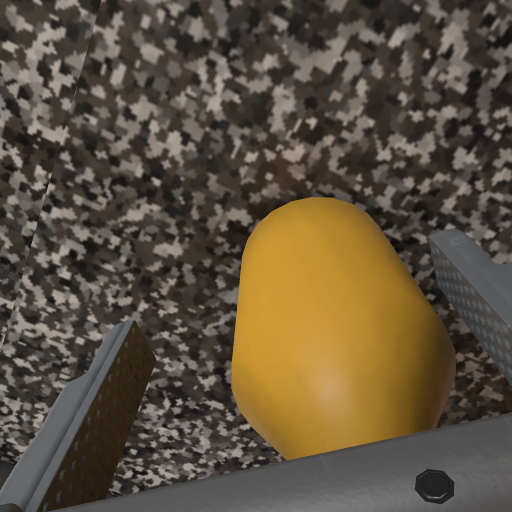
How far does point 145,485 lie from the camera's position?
0.265 metres

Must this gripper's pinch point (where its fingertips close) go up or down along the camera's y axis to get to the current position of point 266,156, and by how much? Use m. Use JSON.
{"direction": "up", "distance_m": 0.057}

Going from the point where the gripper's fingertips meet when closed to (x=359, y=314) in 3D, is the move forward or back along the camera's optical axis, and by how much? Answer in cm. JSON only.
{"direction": "back", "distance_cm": 4.9}

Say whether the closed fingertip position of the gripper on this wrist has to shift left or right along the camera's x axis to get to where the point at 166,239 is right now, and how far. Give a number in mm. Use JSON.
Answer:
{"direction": "left", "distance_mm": 49}

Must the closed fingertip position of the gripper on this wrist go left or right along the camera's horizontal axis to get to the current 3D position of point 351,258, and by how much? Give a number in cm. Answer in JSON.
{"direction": "right", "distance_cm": 1.8}

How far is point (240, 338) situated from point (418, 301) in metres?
0.048

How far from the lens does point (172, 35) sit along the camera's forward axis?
0.156m

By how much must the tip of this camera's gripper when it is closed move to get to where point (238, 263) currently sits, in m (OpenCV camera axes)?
(-0.017, -0.013, 0.043)

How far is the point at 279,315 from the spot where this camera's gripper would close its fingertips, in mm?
43

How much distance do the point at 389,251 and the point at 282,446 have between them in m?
0.070

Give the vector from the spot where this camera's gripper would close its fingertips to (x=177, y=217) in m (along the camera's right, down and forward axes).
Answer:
(-0.044, -0.033, 0.034)

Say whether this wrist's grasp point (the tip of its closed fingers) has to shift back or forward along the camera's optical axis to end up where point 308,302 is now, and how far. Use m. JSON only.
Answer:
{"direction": "back", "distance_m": 0.045}

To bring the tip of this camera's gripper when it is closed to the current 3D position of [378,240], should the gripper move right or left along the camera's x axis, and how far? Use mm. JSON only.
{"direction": "right", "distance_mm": 32}

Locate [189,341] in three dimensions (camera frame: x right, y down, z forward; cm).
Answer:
(-3.4, 4.3, 21.6)

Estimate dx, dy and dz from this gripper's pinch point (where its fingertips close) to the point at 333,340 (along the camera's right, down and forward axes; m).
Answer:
(0.009, 0.004, -0.051)

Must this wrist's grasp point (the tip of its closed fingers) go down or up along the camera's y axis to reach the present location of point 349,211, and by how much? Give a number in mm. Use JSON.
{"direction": "up", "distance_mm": 33}

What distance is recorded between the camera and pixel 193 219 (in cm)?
18.8

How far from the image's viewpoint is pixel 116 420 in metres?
0.127

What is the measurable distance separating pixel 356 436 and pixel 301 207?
0.094 metres

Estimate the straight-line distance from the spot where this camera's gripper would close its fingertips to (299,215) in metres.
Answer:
0.032
